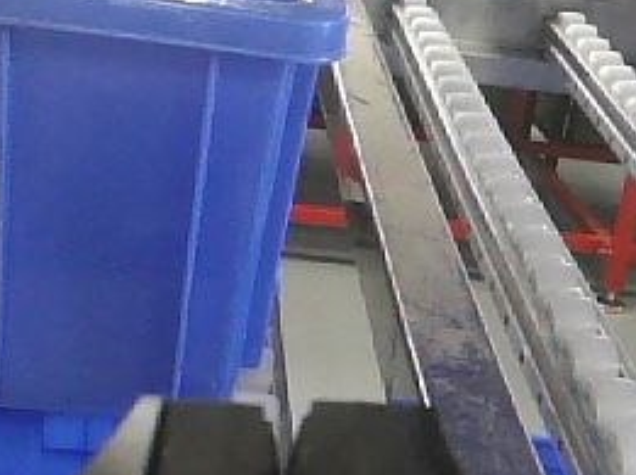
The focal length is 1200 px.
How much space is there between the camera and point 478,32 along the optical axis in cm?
113.2

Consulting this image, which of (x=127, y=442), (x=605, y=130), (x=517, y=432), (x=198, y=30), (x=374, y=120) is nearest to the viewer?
(x=127, y=442)

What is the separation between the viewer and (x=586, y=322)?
1.900 feet

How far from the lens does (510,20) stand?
1.130 metres

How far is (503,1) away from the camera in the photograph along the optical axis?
1124mm

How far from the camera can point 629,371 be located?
0.559 metres

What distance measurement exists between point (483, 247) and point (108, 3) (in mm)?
396

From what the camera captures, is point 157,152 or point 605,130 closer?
point 157,152

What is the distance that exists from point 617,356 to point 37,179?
29.1cm

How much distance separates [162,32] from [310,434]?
266 millimetres

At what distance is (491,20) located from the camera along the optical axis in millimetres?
1129

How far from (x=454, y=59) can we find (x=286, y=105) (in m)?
0.556

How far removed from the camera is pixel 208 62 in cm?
37.5

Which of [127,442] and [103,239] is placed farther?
[103,239]

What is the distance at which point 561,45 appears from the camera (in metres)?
1.053

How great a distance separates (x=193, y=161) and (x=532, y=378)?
0.936 ft

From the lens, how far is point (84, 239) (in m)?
0.402

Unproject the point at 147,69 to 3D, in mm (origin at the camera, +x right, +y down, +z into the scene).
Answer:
(-54, -53, 375)

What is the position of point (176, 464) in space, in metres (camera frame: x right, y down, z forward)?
(-0.013, 0.021, 0.110)

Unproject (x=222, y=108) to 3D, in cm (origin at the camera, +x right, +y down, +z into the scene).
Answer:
(-3.0, -4.1, 38.2)

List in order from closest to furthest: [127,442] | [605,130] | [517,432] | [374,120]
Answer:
[127,442] < [517,432] < [374,120] < [605,130]

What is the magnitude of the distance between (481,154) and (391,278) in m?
0.243

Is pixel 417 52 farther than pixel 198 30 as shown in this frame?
Yes
